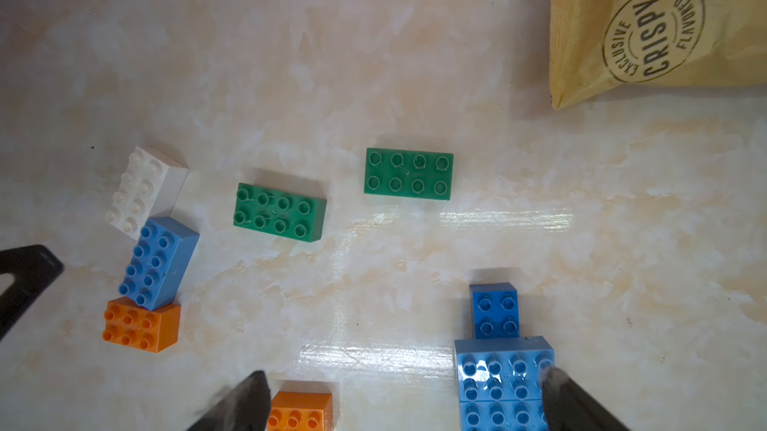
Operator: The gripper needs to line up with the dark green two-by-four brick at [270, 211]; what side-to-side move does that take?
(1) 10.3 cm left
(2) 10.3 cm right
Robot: (1) 10.3 cm left
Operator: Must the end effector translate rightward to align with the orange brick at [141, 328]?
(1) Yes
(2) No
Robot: (2) No
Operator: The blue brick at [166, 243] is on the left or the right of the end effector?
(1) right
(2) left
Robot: (2) left
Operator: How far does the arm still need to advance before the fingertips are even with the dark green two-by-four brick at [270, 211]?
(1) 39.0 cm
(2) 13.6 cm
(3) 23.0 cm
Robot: (2) 13.6 cm
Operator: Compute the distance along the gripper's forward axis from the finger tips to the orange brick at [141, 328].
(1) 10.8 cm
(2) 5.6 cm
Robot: (1) 10.8 cm
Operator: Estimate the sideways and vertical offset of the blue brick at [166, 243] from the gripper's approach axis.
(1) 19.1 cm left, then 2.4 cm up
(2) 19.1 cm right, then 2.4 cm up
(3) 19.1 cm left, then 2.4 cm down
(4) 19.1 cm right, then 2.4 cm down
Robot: (3) 19.1 cm left, then 2.4 cm down
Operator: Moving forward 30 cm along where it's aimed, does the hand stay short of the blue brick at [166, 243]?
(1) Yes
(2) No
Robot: (2) No
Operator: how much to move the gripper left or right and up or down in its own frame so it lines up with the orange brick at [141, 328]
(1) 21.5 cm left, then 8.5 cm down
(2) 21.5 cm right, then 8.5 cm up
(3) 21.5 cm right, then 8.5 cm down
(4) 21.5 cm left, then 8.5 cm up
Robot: (1) 21.5 cm left, then 8.5 cm down
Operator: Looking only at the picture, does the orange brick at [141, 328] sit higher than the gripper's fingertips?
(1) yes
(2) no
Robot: (1) yes
